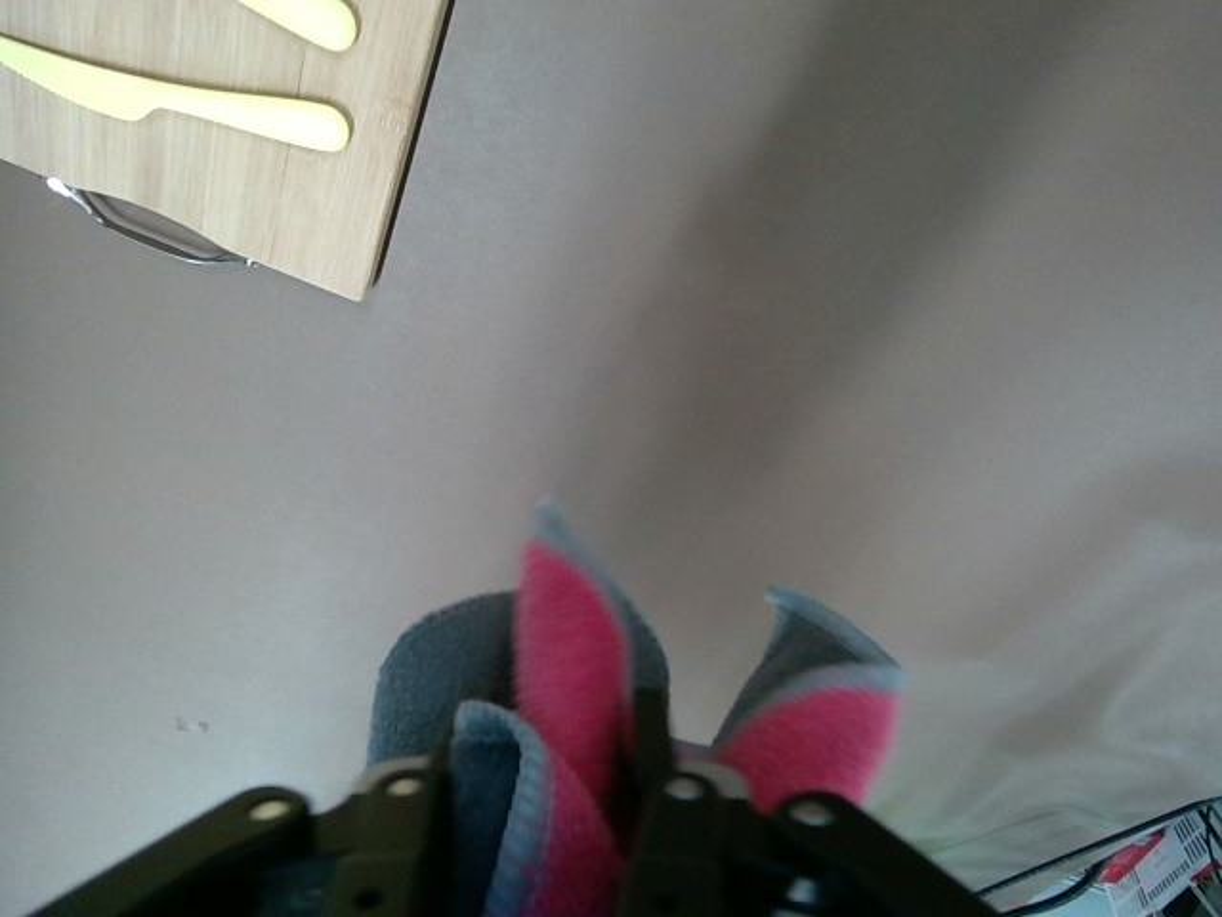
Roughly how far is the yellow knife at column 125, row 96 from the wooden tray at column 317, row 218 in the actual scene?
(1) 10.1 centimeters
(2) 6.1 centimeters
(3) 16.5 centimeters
1
